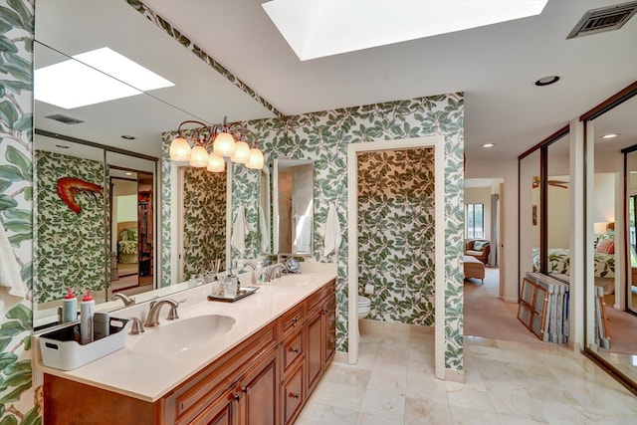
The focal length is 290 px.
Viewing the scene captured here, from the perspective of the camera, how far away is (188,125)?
2.02 metres

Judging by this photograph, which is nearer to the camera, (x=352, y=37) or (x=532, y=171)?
(x=352, y=37)

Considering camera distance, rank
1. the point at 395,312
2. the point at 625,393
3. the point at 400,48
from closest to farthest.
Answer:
the point at 400,48
the point at 625,393
the point at 395,312

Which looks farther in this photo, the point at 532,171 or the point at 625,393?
the point at 532,171

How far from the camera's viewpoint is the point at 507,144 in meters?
4.20

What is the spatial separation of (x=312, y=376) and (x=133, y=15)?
8.25 ft

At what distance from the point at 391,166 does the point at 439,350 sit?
2174mm

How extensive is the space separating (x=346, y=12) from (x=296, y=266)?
83.7 inches

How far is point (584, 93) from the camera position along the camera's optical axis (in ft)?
8.20

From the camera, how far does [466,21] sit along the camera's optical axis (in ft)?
5.34

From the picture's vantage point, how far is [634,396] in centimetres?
224

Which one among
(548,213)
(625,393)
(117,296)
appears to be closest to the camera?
(117,296)

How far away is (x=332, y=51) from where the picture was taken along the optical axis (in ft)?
6.19

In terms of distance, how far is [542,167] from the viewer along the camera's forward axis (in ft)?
13.5

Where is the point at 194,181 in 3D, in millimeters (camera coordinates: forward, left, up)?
(2021, 870, 217)

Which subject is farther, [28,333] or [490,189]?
[490,189]

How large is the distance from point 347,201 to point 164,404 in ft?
7.06

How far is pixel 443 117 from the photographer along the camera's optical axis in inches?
99.3

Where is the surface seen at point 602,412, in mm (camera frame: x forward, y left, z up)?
(2076, -2050, -1443)

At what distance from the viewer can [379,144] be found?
8.80 feet

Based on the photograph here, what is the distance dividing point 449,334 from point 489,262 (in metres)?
7.38

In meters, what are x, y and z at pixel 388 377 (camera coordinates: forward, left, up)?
(2.53, -0.62, -1.45)

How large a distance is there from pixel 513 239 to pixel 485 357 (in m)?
2.72
